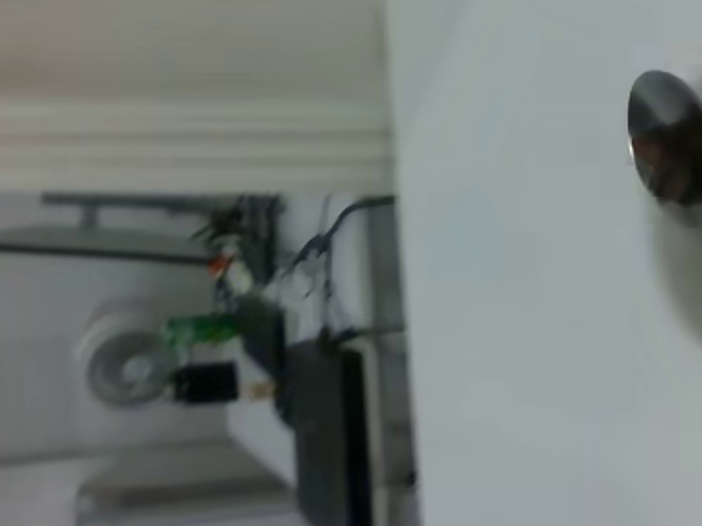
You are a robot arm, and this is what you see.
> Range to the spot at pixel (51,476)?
2.75m
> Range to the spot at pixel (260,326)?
1.91m
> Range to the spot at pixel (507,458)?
0.71m
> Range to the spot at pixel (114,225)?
2.34m
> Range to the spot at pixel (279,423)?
1.82m
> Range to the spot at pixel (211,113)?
0.92m
